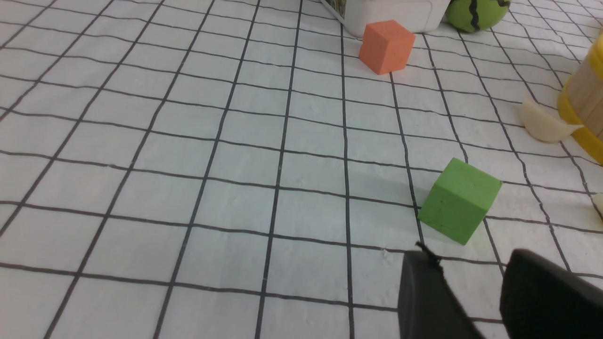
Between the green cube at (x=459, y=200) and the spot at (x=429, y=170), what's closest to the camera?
the green cube at (x=459, y=200)
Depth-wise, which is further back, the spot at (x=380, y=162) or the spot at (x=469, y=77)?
the spot at (x=469, y=77)
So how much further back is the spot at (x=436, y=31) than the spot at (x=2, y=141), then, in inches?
~9.7 in
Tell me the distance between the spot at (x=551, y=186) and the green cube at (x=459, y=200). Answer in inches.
~5.2 in
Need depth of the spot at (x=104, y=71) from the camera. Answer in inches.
~14.5 in
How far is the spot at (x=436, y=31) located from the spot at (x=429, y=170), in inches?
~10.9 in
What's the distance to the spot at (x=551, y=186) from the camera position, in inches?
~13.6 in
